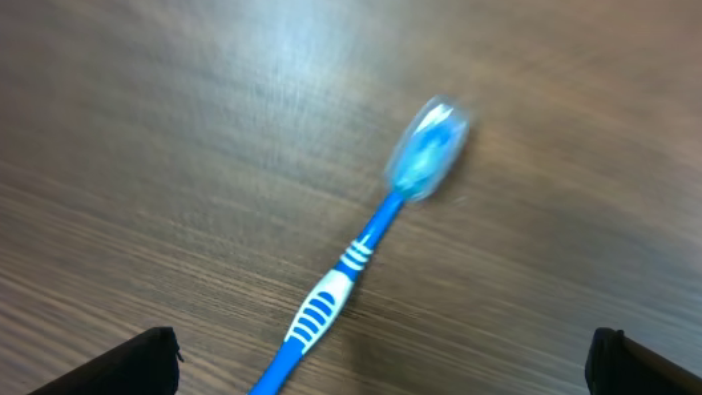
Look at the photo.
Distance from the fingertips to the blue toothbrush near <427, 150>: 7.1 centimetres.
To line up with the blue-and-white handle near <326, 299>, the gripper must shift left.
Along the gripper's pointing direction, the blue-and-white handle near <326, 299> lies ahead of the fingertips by 6.0 centimetres.
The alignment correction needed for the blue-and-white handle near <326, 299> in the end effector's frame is 2.2 centimetres left and 3.6 centimetres down.
